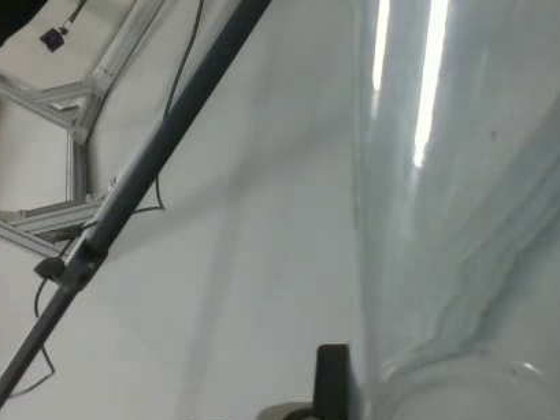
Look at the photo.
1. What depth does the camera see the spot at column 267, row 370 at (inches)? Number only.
54
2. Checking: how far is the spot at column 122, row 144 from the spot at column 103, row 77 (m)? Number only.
0.88
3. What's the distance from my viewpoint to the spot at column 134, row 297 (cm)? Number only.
205
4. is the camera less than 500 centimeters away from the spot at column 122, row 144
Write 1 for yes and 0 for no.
1
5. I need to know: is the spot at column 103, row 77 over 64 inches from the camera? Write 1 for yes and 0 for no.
1
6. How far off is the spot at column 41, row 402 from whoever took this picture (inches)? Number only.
88
